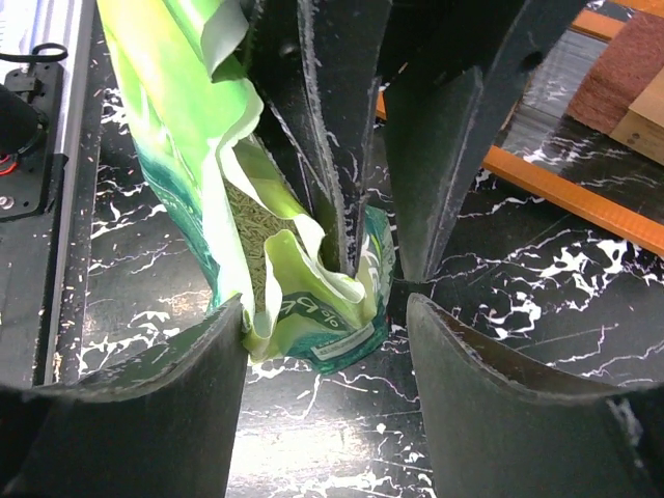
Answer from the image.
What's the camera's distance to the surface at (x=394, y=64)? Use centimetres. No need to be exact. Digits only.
14
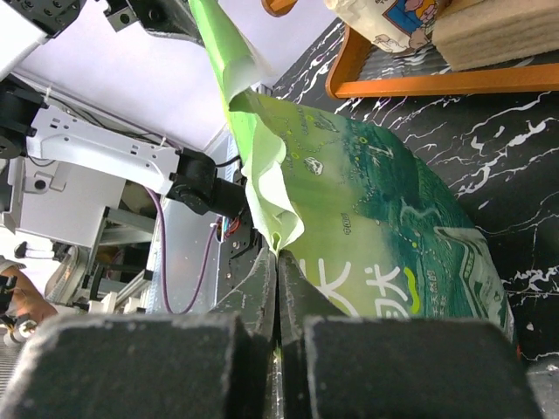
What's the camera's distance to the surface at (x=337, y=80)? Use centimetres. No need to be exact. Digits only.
48
